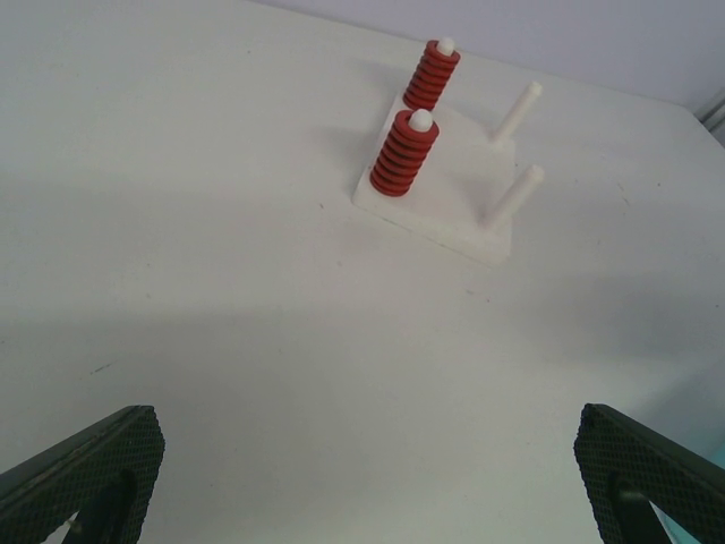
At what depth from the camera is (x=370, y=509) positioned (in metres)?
0.203

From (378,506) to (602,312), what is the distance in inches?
9.15

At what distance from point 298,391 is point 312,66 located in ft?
0.990

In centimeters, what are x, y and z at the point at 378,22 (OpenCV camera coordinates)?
(1.9, -27.3, 47.3)

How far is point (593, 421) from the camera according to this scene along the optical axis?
0.284ft

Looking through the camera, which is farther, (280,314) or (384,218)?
(384,218)

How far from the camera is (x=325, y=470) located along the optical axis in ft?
0.677

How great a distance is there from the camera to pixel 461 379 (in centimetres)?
26.0

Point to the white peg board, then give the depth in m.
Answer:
[444,222], 0.313 m

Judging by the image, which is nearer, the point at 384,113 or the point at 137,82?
the point at 137,82

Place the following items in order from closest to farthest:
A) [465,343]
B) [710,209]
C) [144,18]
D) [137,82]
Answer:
[465,343], [137,82], [144,18], [710,209]

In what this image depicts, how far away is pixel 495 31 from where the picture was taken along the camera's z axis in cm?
50.8

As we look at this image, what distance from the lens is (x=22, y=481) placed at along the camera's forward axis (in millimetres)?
66

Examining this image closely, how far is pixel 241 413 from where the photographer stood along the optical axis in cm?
20.9

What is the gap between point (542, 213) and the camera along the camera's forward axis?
38.4cm

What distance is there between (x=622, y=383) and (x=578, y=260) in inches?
4.20

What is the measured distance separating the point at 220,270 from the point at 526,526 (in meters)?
0.210

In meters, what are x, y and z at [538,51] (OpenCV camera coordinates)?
(0.218, -0.277, 0.541)
